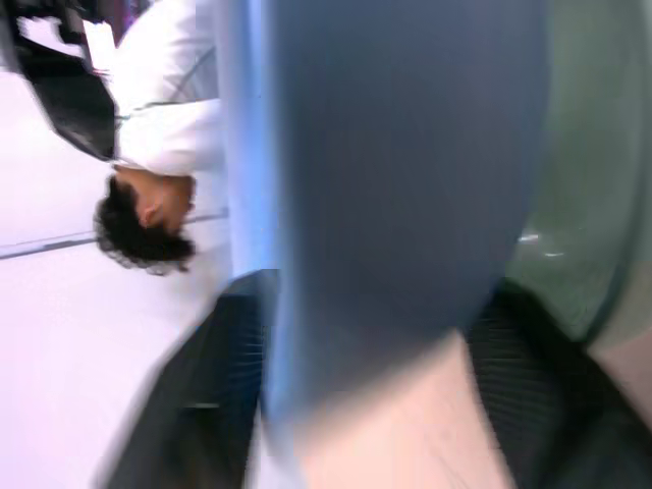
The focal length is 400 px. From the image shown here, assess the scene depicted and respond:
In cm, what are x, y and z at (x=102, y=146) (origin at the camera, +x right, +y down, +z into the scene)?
(-9.4, -4.2, 16.6)

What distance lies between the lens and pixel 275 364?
0.242ft

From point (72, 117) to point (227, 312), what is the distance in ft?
0.485

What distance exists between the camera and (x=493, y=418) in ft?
0.236

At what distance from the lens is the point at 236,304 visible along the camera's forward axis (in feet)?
0.241

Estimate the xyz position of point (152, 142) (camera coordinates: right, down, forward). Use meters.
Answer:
(-0.371, -0.222, 0.844)

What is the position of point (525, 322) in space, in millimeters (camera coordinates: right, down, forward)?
(35, 13, 71)

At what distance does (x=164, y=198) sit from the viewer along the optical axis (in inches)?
35.78

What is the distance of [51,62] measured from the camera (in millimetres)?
182

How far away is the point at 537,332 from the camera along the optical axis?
0.069 metres

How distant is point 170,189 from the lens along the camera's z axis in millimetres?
908

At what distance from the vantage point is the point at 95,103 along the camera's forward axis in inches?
6.90

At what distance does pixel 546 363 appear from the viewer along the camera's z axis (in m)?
0.065
